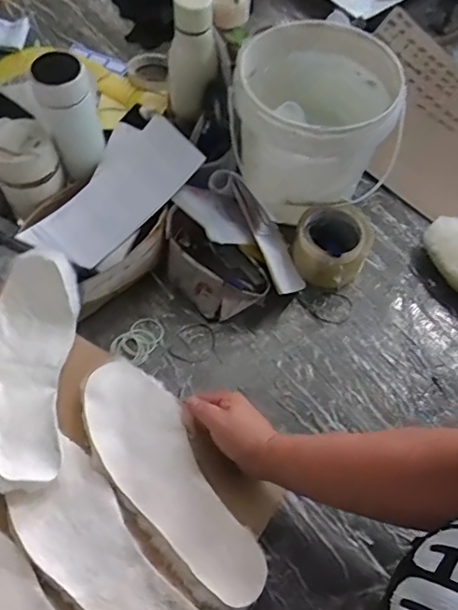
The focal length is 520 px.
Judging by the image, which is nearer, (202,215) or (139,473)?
(139,473)

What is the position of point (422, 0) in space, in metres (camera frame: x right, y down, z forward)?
(0.356, -0.560, 0.995)

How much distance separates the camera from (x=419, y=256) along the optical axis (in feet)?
2.550

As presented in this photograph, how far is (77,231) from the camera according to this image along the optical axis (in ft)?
2.225

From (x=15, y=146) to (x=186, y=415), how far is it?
40.0 cm

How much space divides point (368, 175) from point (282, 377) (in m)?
0.381

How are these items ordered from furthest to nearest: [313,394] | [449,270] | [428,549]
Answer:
[449,270]
[313,394]
[428,549]

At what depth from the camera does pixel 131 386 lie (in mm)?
578

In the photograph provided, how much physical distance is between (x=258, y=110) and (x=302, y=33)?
0.587 ft

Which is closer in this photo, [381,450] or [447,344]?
[381,450]

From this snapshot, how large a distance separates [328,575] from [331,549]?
0.027 metres

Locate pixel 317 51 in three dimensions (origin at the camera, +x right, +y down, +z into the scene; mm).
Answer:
(125, -356, 754)

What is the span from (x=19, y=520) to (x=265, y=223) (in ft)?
1.518

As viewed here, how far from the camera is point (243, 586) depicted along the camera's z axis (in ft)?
1.575

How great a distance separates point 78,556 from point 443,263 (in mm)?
594

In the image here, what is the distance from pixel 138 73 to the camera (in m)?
0.919

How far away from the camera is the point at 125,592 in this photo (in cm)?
46.5

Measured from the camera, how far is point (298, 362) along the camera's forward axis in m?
0.685

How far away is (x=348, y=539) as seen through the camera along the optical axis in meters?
0.573

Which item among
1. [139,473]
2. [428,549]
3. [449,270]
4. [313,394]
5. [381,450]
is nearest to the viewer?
[428,549]

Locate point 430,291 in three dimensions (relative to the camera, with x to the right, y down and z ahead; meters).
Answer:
(0.290, -0.019, 0.754)

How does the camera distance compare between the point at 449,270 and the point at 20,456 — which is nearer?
the point at 20,456

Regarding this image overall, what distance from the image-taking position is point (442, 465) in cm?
43.1
